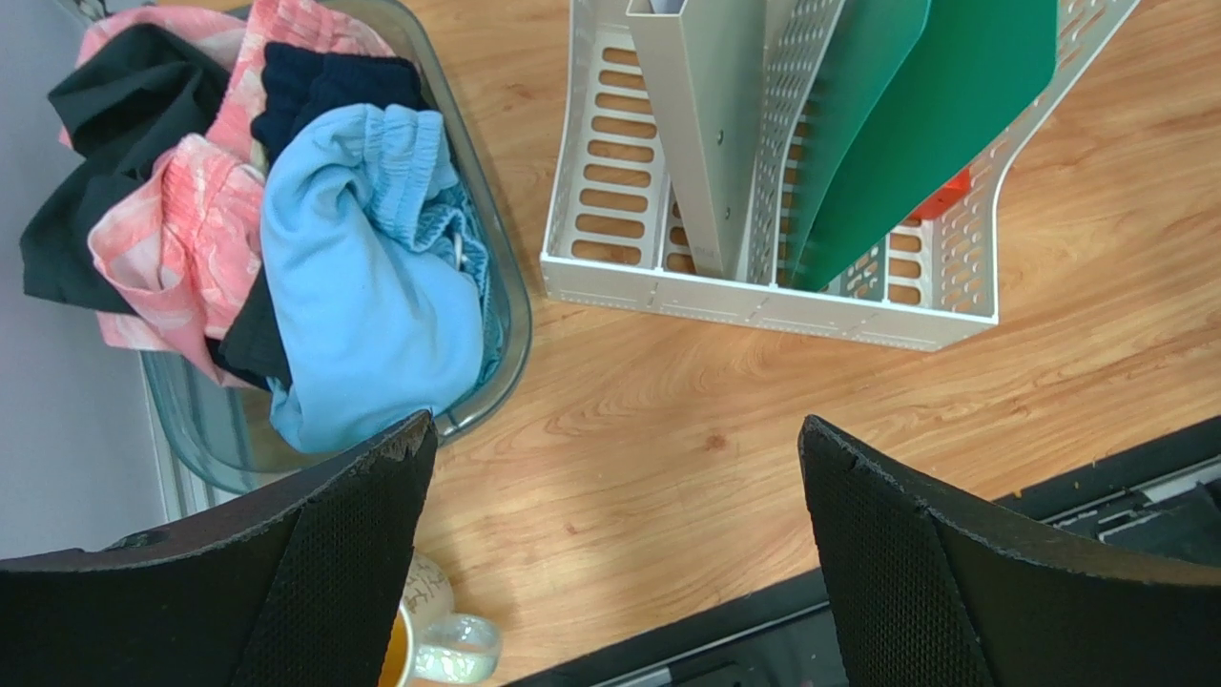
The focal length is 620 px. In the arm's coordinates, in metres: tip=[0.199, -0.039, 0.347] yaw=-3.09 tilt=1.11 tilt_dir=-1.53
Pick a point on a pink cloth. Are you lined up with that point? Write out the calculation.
Pink cloth: at (158, 237)
Going straight down, the gripper lands at: (601, 476)
Gap right in the picture ≈ -0.277 m
Gap up in the picture ≈ 0.135 m
Picture right, in the arm's axes = (cos(yaw), sin(yaw)) = (cos(-3.09), sin(-3.09)) = (-0.999, -0.052)
Picture up, in the arm's axes = (-sin(yaw), cos(yaw)) = (0.052, -0.999)
Move = gap right × picture right + gap up × picture up = -0.277 × (-0.999, -0.052) + 0.135 × (0.052, -0.999) = (0.284, -0.120) m
New position = tip + move = (0.199, -0.039) + (0.284, -0.120) = (0.483, -0.159) m
Length of the move = √(0.284² + (-0.120)²) = 0.308 m
Lined up (within 0.02 m)? 0.308 ≥ 0.02, so no
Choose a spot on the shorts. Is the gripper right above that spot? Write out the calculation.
Shorts: at (365, 272)
Going straight down, the gripper lands at: (601, 476)
Gap right in the picture ≈ -0.142 m
Gap up in the picture ≈ 0.109 m
Picture right, in the arm's axes = (cos(yaw), sin(yaw)) = (cos(-3.09), sin(-3.09)) = (-0.999, -0.052)
Picture up, in the arm's axes = (-sin(yaw), cos(yaw)) = (0.052, -0.999)
Move = gap right × picture right + gap up × picture up = -0.142 × (-0.999, -0.052) + 0.109 × (0.052, -0.999) = (0.148, -0.102) m
New position = tip + move = (0.199, -0.039) + (0.148, -0.102) = (0.347, -0.141) m
Length of the move = √(0.148² + (-0.102)²) = 0.180 m
Lined up (within 0.02 m)? 0.180 ≥ 0.02, so no
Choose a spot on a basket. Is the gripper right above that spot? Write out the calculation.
Basket: at (509, 308)
Going straight down, the gripper lands at: (601, 476)
Gap right in the picture ≈ -0.066 m
Gap up in the picture ≈ 0.109 m
Picture right, in the arm's axes = (cos(yaw), sin(yaw)) = (cos(-3.09), sin(-3.09)) = (-0.999, -0.052)
Picture up, in the arm's axes = (-sin(yaw), cos(yaw)) = (0.052, -0.999)
Move = gap right × picture right + gap up × picture up = -0.066 × (-0.999, -0.052) + 0.109 × (0.052, -0.999) = (0.072, -0.105) m
New position = tip + move = (0.199, -0.039) + (0.072, -0.105) = (0.271, -0.144) m
Length of the move = √(0.072² + (-0.105)²) = 0.127 m
Lined up (within 0.02 m)? 0.127 ≥ 0.02, so no
